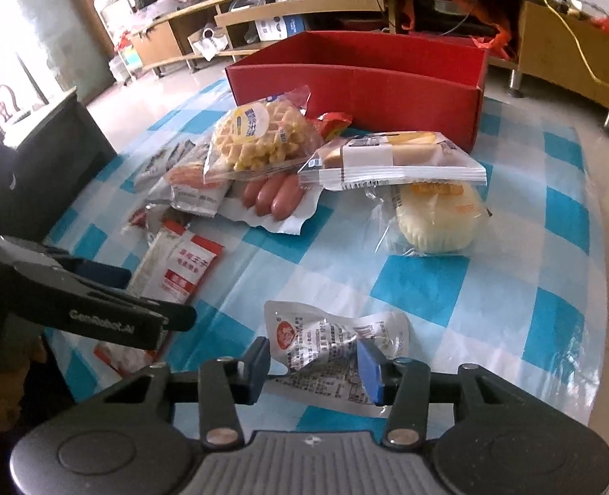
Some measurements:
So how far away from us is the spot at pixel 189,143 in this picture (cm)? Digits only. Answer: 32.3
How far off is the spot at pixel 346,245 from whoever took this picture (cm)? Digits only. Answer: 21.9
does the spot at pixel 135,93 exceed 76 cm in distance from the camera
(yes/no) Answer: yes
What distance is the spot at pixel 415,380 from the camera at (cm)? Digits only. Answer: 7.8
